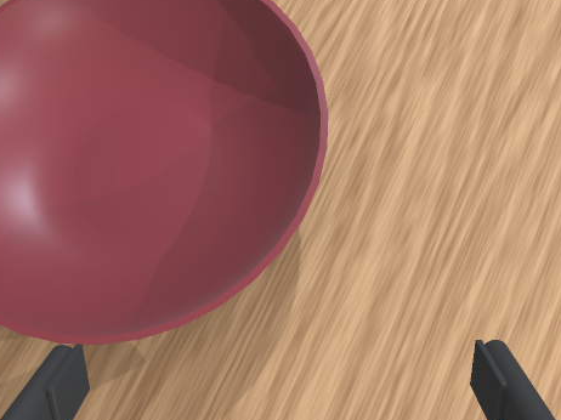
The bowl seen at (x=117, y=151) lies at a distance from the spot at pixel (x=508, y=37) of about 201 millimeters.
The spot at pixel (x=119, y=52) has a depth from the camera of 272 millimeters.
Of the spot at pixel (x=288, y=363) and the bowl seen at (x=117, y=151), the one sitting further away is the bowl seen at (x=117, y=151).
